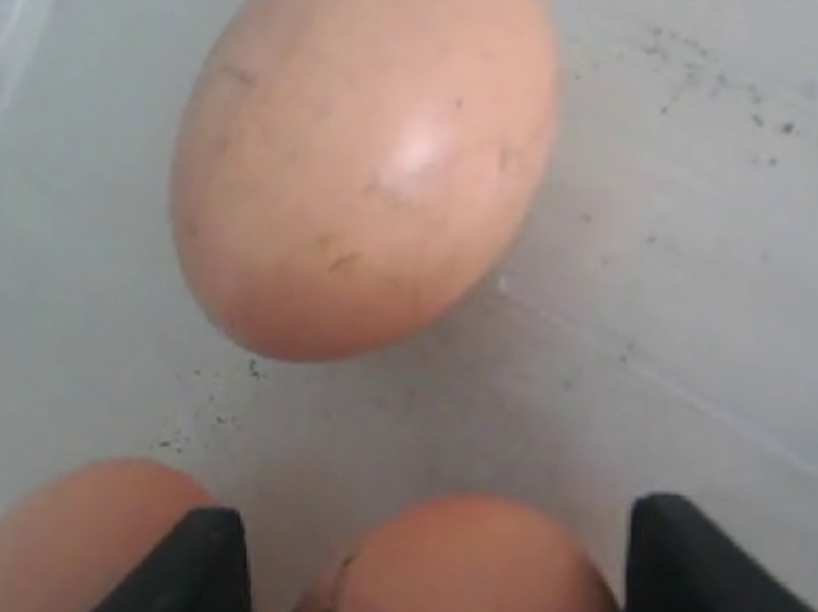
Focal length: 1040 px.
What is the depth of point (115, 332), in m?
0.182
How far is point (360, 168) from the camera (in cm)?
11.3
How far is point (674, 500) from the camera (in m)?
0.117
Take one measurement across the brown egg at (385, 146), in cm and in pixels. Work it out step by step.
Real size: about 4.2 cm
Edge pixels: (201, 77), (529, 200)
Size in the image = sqrt((529 - 201)^2 + (200 - 77)^2) = 350 px
